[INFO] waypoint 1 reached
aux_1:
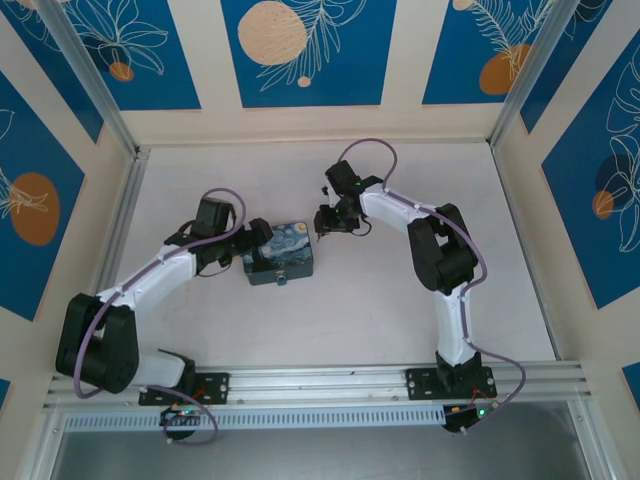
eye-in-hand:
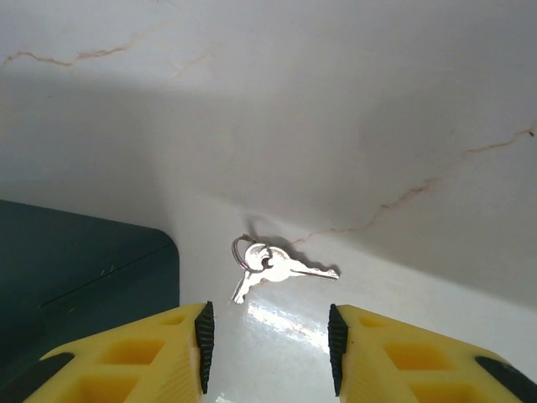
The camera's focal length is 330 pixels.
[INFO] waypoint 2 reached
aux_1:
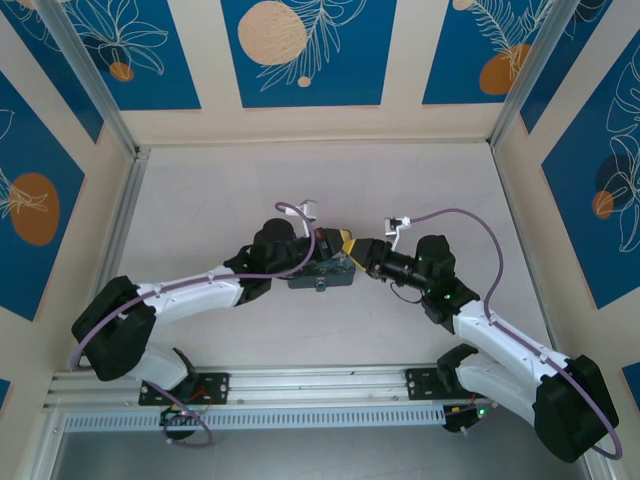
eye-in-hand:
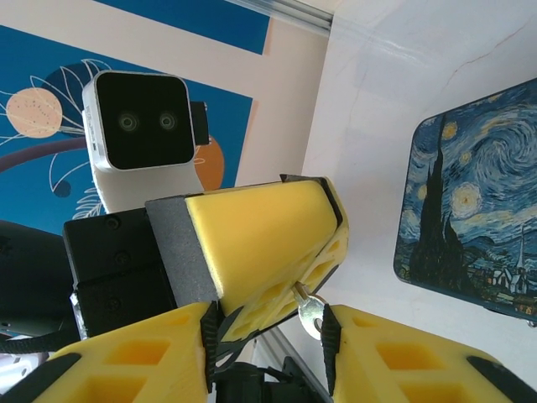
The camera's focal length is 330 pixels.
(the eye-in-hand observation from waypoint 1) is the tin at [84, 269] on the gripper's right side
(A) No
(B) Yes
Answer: (A) No
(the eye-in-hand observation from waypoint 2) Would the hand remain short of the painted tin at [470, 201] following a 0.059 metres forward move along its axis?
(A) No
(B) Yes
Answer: (B) Yes
